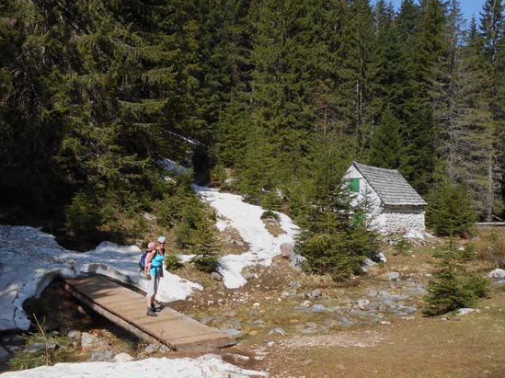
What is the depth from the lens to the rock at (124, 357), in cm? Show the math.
Edges: (112, 358), (134, 358)
Real size across the view: about 40.1 cm
Apparent size = 134 - 112 = 22 px
Focal length: about 410 px
Depth = focal length * real size / apparent size = 410 * 40.1 / 22 = 747.3 cm
